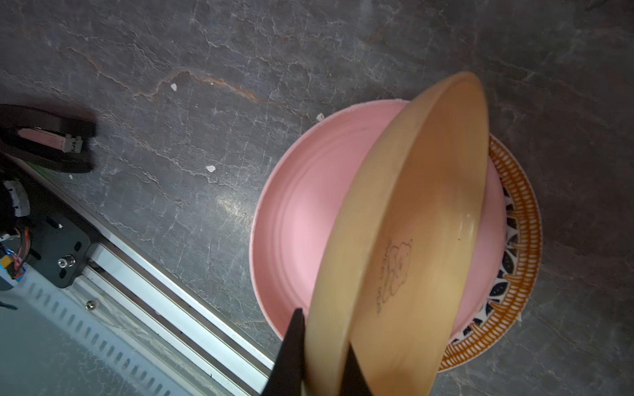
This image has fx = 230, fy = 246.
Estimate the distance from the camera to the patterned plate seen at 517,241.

The camera is 7.1 in from the patterned plate seen at 517,241.

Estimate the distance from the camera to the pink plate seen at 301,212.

The camera is 7.7 in from the pink plate seen at 301,212.

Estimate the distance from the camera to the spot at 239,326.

The camera is 9.5 in from the spot at 239,326.

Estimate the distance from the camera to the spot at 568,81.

The camera is 7.6 in from the spot at 568,81.

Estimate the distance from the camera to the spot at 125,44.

The camera is 8.3 in from the spot at 125,44.

